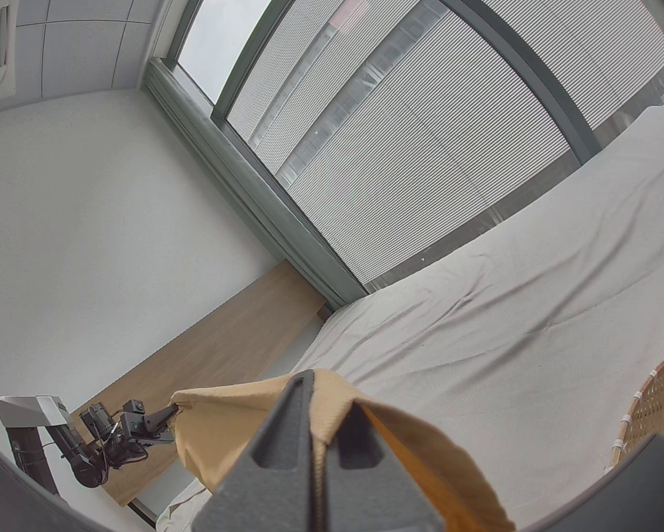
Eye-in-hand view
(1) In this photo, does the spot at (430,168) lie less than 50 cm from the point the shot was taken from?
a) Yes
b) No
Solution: b
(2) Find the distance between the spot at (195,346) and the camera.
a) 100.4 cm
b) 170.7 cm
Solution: a
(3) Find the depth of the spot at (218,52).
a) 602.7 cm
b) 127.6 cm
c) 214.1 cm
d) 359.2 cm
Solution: b
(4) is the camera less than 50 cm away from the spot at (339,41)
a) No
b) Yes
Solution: a
